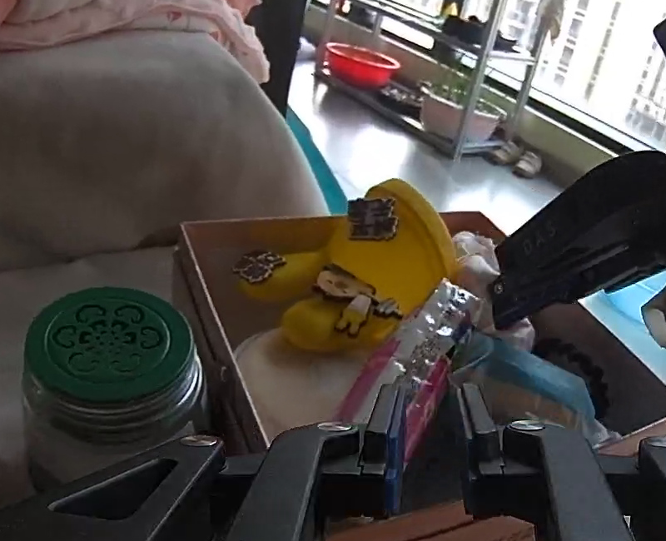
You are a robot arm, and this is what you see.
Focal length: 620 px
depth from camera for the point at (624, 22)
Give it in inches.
roughly 78.2 inches
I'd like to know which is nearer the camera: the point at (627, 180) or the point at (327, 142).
the point at (627, 180)
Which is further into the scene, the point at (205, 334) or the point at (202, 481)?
the point at (205, 334)
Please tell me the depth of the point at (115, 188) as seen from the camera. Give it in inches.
roughly 14.1 inches
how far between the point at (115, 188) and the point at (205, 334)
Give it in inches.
roughly 5.3 inches
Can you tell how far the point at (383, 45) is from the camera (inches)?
roughly 112.8 inches
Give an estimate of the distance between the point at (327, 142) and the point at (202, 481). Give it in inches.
roughly 83.0 inches
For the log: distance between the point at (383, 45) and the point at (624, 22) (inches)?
roughly 48.0 inches
